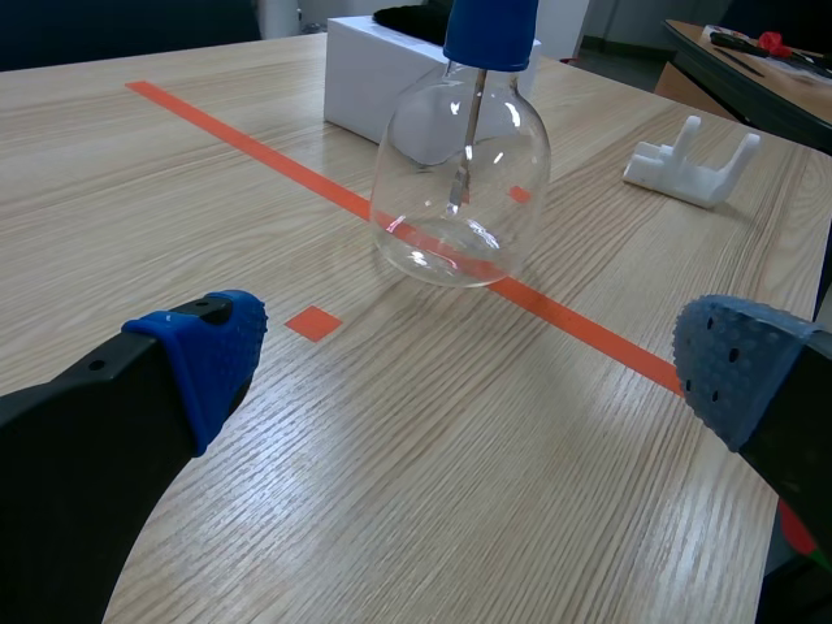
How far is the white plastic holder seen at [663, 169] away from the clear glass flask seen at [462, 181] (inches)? Approximately 10.4 in
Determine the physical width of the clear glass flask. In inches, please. Approximately 3.3 in
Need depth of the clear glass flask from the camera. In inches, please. Approximately 9.2 in
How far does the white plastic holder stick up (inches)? Approximately 1.3 in
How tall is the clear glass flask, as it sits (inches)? Approximately 4.2 in
